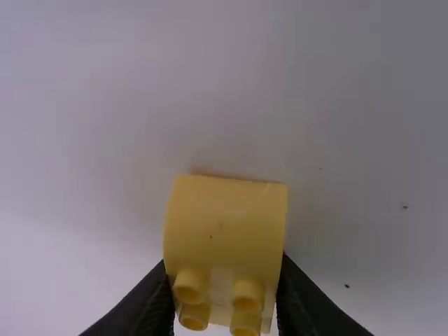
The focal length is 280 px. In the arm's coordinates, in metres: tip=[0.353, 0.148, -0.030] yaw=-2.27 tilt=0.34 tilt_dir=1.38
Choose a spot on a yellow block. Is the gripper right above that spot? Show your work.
Yellow block: at (225, 219)
Going straight down, the gripper lands at: (226, 271)
Gap right in the picture ≈ 0.001 m
Gap up in the picture ≈ 0.030 m
Picture right, in the arm's axes = (cos(yaw), sin(yaw)) = (cos(-2.27), sin(-2.27)) = (-0.644, -0.765)
Picture up, in the arm's axes = (-sin(yaw), cos(yaw)) = (0.765, -0.644)
Move = gap right × picture right + gap up × picture up = 0.001 × (-0.644, -0.765) + 0.030 × (0.765, -0.644) = (0.022, -0.020) m
Target = tip + move = (0.353, 0.148) + (0.022, -0.020) = (0.375, 0.128) m
Distance to move = √(0.022² + (-0.020)²) = 0.030 m
Lined up (within 0.02 m)? 0.030 ≥ 0.02, so no
